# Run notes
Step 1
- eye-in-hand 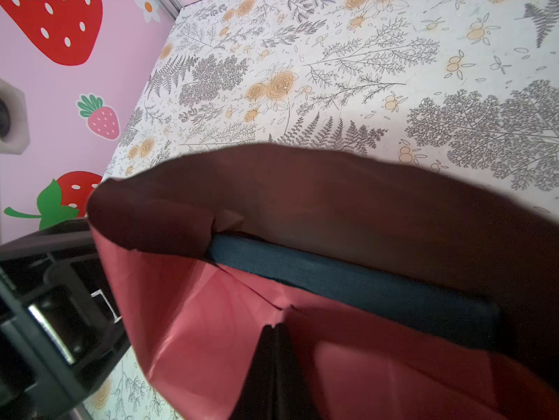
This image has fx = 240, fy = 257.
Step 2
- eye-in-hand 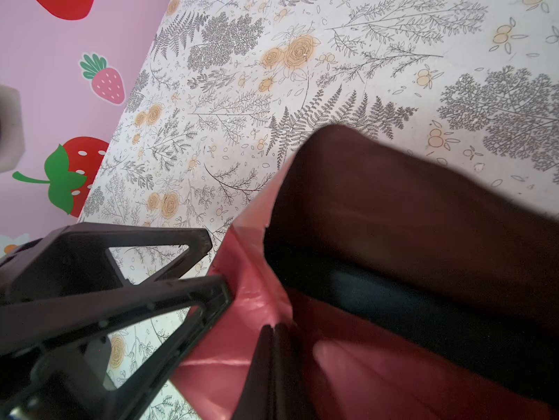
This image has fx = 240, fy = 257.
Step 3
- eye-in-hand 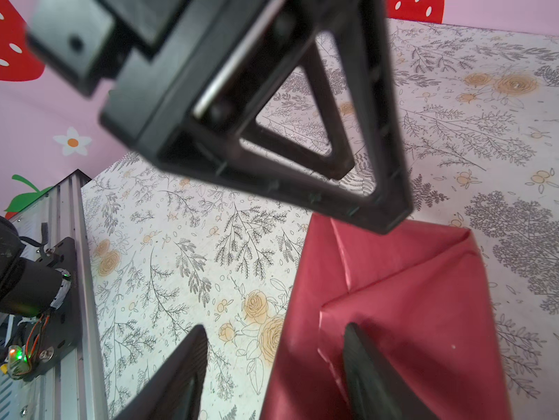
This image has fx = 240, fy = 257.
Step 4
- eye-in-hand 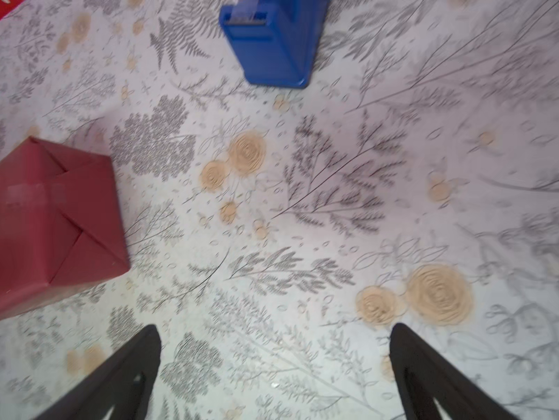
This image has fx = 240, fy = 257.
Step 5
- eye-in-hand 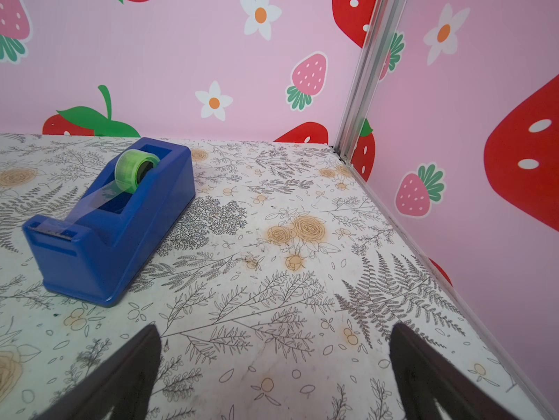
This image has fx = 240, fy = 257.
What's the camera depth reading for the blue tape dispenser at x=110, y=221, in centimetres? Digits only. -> 18.7
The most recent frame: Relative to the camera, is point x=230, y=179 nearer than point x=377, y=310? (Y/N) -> N.
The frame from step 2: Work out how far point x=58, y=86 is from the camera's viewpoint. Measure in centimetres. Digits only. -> 43.2
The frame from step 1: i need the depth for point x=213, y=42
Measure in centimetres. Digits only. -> 44.3
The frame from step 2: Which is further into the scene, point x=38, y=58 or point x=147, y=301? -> point x=38, y=58
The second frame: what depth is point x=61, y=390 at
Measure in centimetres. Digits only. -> 7.9
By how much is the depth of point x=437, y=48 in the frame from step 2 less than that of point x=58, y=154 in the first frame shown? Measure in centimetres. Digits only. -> 24.7
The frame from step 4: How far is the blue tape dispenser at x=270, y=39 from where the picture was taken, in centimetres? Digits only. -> 15.5
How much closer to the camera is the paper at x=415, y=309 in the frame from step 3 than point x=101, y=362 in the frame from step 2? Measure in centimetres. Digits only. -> 3.3
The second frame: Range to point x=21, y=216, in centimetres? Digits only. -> 44.1
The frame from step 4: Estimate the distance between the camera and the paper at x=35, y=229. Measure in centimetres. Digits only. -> 19.7
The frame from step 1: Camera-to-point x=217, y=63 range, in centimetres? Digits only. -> 41.5
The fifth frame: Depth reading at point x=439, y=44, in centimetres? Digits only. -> 31.2
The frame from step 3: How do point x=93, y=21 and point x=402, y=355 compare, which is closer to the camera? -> point x=93, y=21
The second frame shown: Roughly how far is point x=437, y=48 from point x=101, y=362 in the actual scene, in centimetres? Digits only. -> 34.5
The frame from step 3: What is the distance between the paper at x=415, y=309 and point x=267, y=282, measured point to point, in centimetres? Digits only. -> 18.7
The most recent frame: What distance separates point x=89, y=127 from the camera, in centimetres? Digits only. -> 39.9
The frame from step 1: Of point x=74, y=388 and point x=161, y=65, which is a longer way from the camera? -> point x=161, y=65
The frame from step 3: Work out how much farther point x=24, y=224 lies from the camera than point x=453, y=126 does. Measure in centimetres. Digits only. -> 18.4
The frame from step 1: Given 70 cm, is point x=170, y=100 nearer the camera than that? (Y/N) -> Y.
